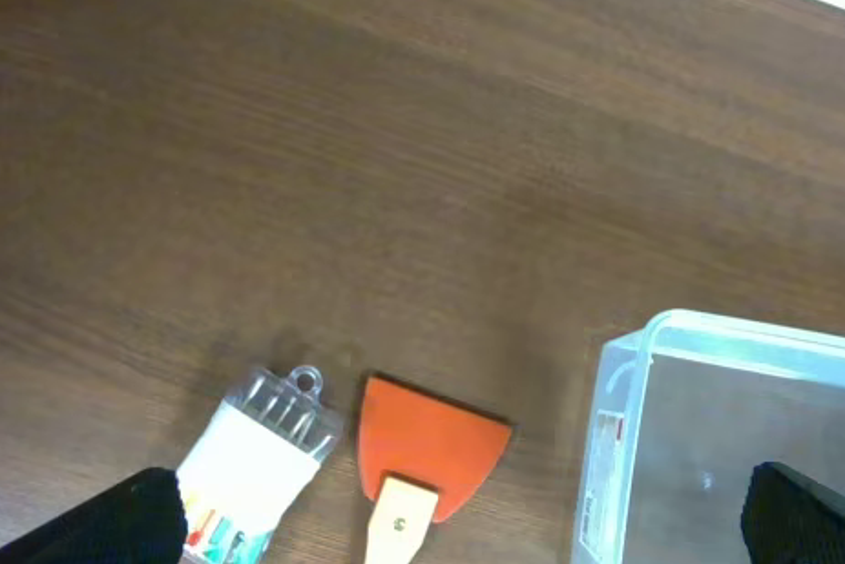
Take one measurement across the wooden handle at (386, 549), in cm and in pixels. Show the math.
Physical size ≈ 2.7 cm
Endpoints: (367, 542), (409, 559)
Apparent size = √((409 - 367)² + (559 - 542)²) = 45 px
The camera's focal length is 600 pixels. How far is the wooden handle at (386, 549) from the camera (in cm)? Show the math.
Distance = focal length × physical size / apparent size = 600 × 2.7 / 45 = 36.0 cm
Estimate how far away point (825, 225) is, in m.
0.435
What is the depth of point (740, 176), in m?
0.433
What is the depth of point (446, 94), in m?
0.416
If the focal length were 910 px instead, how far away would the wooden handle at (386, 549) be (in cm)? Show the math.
Distance = focal length × physical size / apparent size = 910 × 2.7 / 45 = 54.6 cm
